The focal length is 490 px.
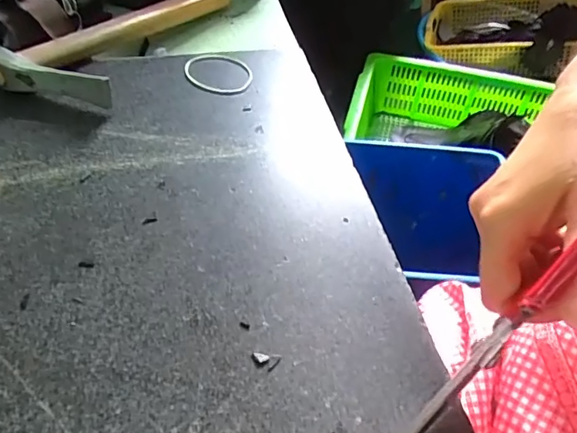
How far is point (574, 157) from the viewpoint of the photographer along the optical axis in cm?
22.4

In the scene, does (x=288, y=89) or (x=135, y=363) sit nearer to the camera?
(x=135, y=363)

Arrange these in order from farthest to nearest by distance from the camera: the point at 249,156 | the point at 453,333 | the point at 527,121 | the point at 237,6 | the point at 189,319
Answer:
the point at 527,121
the point at 237,6
the point at 453,333
the point at 249,156
the point at 189,319

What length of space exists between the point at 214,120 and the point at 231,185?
6.4 centimetres

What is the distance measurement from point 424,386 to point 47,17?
0.358 m

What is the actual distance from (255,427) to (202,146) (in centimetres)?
18.4

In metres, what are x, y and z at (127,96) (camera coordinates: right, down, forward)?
(-0.116, -0.087, 0.353)

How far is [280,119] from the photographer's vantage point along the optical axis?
0.352 metres

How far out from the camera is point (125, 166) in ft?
1.017

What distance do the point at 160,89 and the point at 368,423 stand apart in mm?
270

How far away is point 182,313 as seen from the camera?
24.5 centimetres

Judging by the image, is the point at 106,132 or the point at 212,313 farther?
the point at 106,132

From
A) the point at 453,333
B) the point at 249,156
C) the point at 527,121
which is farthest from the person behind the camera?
the point at 527,121

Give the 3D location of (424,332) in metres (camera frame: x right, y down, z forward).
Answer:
(0.069, 0.059, 0.247)

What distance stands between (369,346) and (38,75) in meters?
0.277

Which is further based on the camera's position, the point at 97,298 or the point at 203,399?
the point at 97,298

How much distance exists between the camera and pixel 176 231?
279 millimetres

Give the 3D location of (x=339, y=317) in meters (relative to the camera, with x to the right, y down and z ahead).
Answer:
(0.026, 0.052, 0.249)

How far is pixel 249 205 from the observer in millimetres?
295

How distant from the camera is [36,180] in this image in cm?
29.6

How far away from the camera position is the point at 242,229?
28.3 centimetres

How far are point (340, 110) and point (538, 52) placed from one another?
634 mm

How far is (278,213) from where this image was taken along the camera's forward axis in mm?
293
